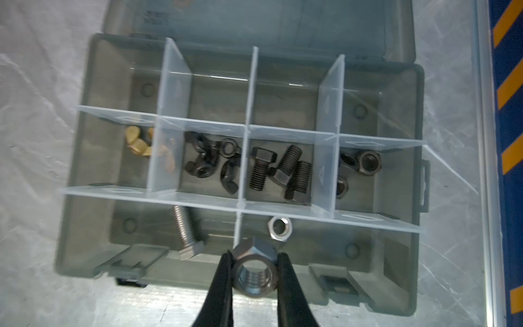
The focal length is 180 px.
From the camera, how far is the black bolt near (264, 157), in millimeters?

178 millimeters.

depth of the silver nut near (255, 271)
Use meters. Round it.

0.08 meters.

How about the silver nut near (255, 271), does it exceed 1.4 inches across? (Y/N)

N.

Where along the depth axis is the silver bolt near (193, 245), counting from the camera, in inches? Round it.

7 inches.

